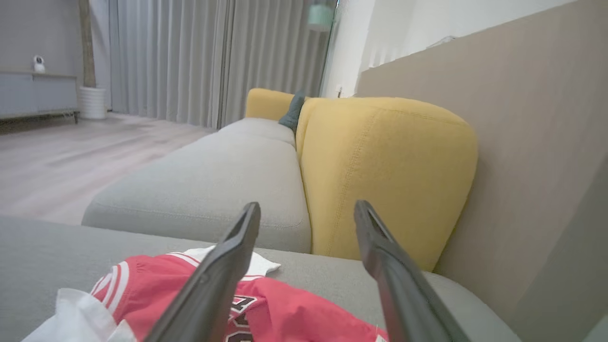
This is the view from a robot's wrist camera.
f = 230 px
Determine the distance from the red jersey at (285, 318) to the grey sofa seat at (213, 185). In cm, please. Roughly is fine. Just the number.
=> 51
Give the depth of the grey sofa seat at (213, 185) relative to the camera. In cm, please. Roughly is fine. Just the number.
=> 66
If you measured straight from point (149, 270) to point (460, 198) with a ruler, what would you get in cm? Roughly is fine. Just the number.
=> 58
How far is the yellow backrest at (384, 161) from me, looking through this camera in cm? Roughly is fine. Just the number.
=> 47
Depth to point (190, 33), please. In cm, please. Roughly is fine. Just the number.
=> 311
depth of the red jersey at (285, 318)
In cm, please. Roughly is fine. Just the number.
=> 23
